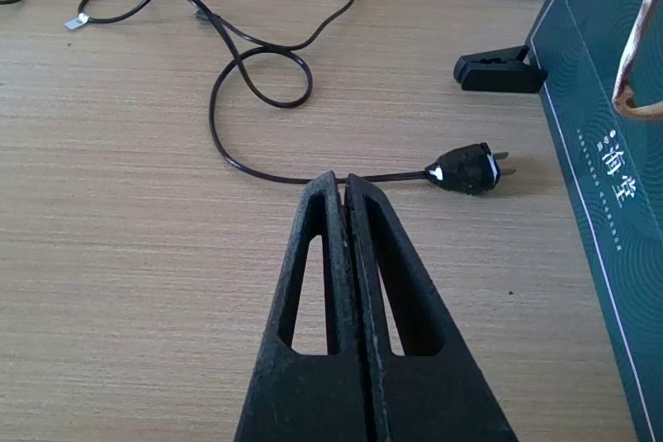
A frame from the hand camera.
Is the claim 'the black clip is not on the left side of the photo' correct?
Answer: yes
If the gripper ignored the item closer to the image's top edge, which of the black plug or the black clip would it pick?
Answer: the black plug
